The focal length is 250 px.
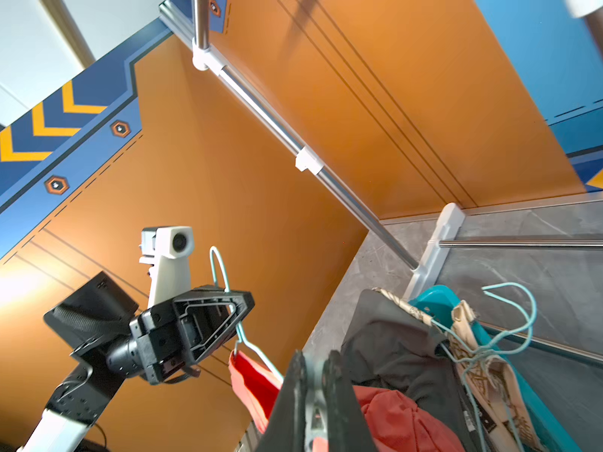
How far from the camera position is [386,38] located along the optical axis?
457mm

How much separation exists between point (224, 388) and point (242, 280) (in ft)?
0.99

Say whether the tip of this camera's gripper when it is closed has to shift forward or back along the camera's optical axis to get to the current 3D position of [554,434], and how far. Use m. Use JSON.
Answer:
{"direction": "forward", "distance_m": 0.128}

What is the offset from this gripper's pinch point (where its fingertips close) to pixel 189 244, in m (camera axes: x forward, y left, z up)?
(0.216, 0.139, 0.029)

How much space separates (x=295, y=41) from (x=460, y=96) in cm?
38.1

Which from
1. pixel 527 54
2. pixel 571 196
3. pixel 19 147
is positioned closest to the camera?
pixel 527 54

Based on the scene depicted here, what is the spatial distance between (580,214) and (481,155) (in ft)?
0.63

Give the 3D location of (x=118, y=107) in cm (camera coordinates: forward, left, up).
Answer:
(72.0, 49.7, 30.3)

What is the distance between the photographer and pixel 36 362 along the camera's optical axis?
63.9 cm

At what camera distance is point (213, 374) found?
0.78 metres

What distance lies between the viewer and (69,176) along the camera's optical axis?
0.68 metres

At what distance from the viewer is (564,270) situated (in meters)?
0.38

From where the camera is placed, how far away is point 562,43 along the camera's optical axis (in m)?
0.32

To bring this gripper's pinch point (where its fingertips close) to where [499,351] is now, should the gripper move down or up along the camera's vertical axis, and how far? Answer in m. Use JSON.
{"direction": "down", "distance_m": 0.094}

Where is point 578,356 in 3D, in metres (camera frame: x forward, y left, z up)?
(0.304, -0.353, -0.155)

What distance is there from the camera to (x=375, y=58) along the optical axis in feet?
1.64

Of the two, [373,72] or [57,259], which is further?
[57,259]

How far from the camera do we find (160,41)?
76.7 cm

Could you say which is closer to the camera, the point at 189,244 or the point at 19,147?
the point at 189,244

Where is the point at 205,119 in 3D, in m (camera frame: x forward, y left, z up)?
(0.804, 0.294, 0.310)

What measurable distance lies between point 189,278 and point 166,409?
0.63 metres

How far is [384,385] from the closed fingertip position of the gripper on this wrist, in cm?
40.0

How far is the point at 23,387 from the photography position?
63.0 centimetres

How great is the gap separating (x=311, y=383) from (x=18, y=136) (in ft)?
3.00

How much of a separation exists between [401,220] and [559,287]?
48.5 centimetres

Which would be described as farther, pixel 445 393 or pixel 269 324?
pixel 269 324

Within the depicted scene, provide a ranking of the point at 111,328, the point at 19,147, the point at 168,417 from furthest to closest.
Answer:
the point at 168,417 > the point at 19,147 > the point at 111,328
